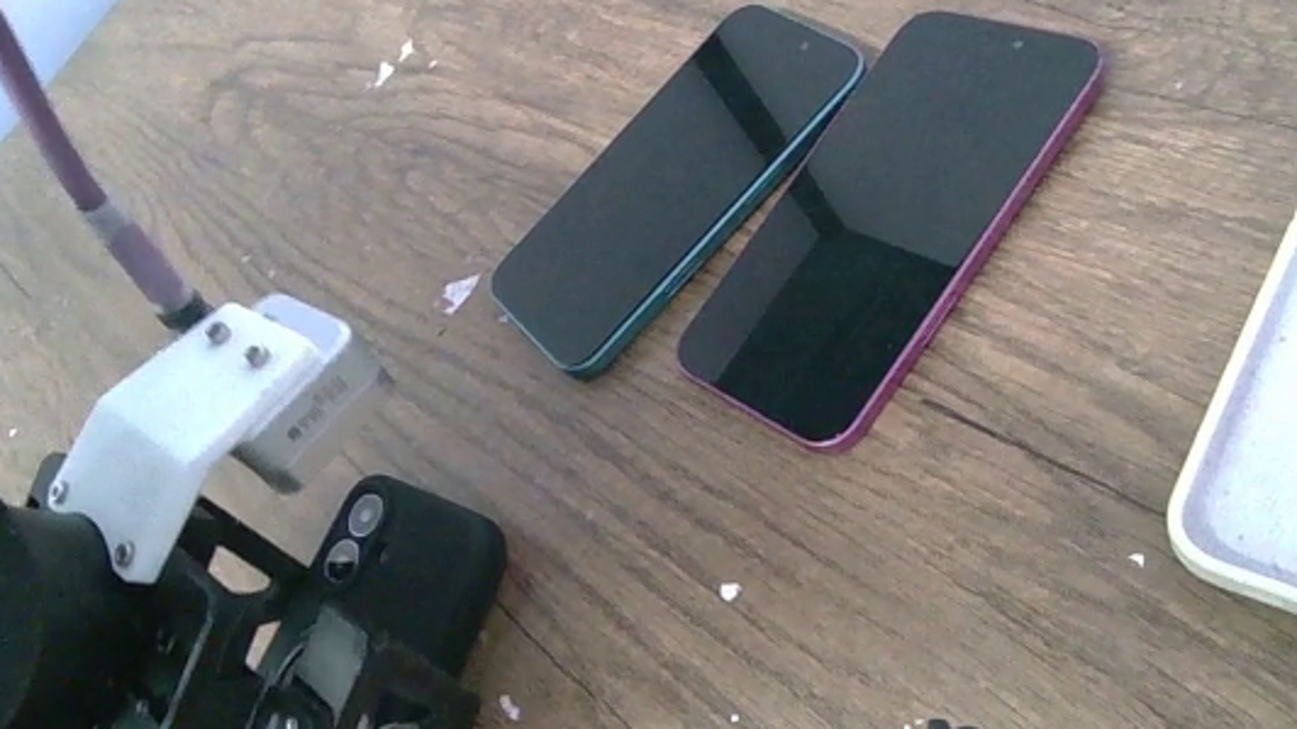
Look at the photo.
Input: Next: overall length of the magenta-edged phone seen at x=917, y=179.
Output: That's around 14.6 cm.
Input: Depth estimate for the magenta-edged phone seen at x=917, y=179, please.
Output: Close to 28.7 cm.
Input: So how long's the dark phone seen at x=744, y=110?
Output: Around 14.7 cm long.
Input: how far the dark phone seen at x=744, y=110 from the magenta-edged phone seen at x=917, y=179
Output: roughly 7.6 cm
